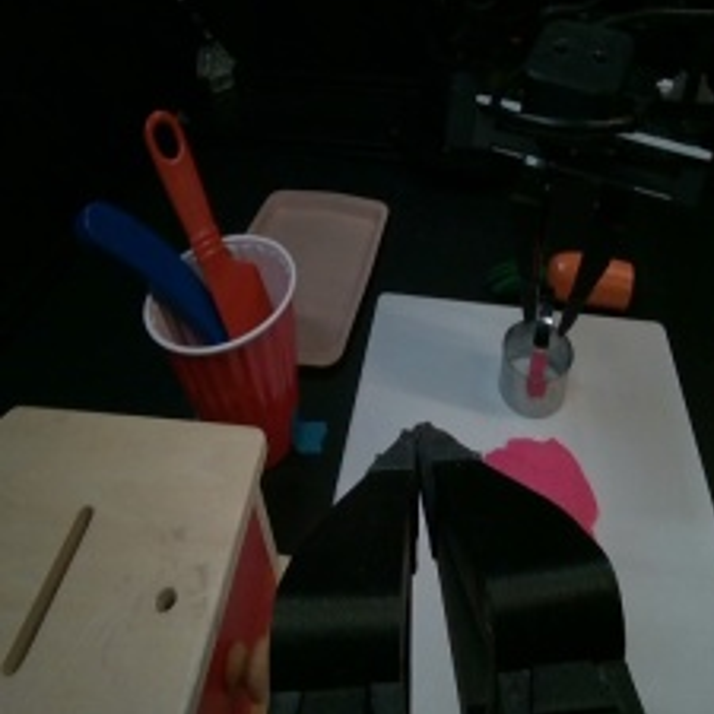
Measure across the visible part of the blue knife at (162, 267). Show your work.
Actual span ≈ 2.8 cm
Opposite edges: (146, 286), (177, 250)
Span in the image = √((177 − 146)² + (286 − 250)²) = 48 px
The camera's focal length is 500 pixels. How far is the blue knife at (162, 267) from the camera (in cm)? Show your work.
Depth = focal length × actual span ÷ span in the image = 500 × 2.8 ÷ 48 = 29.2 cm
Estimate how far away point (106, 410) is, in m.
0.411
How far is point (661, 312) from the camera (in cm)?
46.6
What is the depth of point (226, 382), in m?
0.305
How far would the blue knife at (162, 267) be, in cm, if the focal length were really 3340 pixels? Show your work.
Depth = focal length × actual span ÷ span in the image = 3340 × 2.8 ÷ 48 = 194.8 cm
